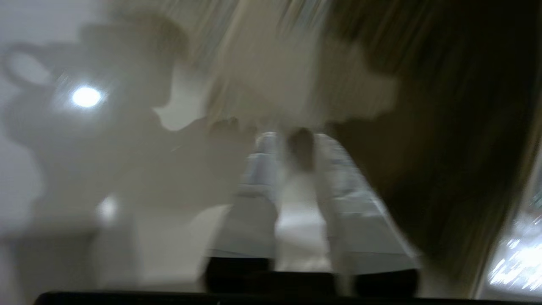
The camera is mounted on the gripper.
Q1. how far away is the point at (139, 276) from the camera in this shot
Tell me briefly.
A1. Around 43.9 cm.

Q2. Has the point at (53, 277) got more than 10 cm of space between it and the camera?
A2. Yes

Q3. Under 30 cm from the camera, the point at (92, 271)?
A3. No

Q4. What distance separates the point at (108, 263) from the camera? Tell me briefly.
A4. Roughly 43.0 cm.

